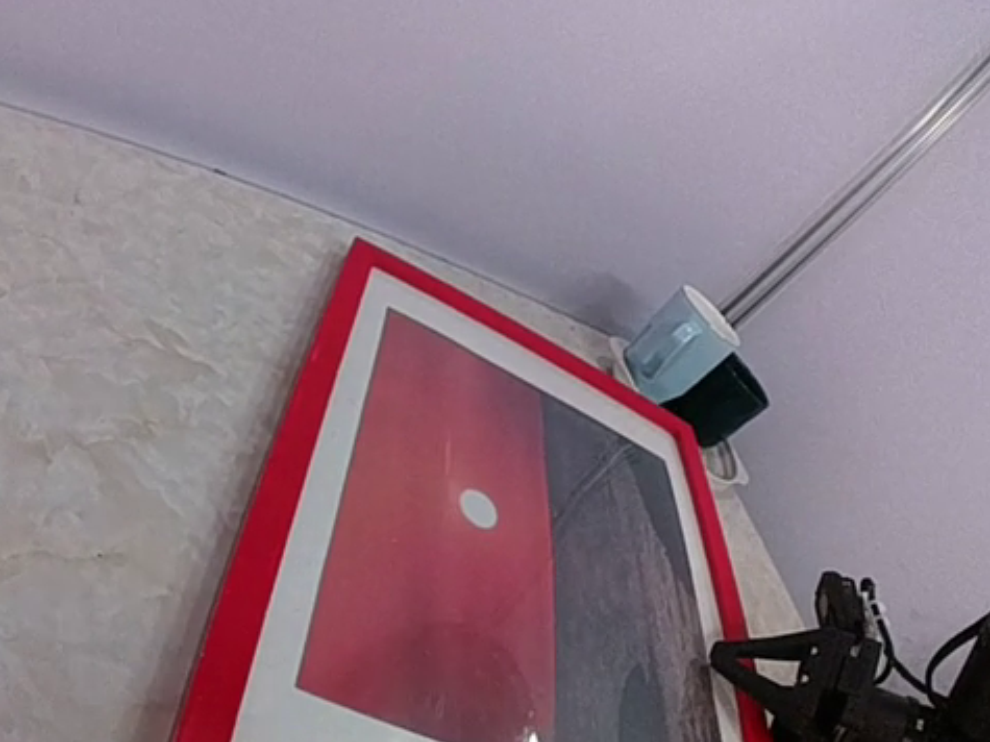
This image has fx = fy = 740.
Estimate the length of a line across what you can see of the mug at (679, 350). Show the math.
Physical span ≈ 7.4 cm
Edge pixels: (651, 319), (701, 376)
Span in pixels = √((701 - 651)² + (376 - 319)²) = 76 px
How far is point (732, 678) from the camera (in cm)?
40.2
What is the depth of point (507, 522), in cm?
41.2
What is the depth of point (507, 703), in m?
0.328
